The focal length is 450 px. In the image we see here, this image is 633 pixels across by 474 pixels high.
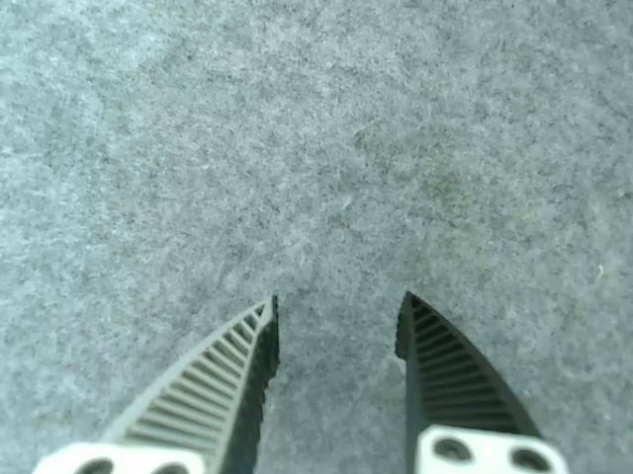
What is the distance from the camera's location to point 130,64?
146mm

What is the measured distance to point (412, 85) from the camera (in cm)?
16.5

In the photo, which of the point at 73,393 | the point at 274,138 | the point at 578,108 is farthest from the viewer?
the point at 578,108

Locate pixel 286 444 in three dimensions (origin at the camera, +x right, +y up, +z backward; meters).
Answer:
(-0.009, -0.065, -0.140)

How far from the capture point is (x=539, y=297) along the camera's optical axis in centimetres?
16.4

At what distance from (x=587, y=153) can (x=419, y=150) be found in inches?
2.80

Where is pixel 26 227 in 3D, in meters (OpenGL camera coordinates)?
(-0.086, 0.003, -0.134)

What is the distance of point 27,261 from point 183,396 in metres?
0.077

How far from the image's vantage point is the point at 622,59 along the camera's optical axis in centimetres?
18.6

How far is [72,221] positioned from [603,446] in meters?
0.198

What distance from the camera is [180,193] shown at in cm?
14.4

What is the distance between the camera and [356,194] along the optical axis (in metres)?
0.155

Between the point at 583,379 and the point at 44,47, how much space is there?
0.708 feet

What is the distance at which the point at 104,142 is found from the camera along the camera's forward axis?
141mm

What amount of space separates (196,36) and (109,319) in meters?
0.097

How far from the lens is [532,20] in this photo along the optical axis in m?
0.180

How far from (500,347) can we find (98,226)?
140 millimetres

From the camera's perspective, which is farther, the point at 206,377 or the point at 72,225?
the point at 72,225

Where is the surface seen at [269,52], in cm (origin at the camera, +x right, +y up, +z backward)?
(-1.6, 6.4, -15.6)

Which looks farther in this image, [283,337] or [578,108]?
[578,108]

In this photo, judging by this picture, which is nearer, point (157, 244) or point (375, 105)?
point (157, 244)

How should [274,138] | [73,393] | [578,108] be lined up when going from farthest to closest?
[578,108], [274,138], [73,393]

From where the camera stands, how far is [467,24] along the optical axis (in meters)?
0.173
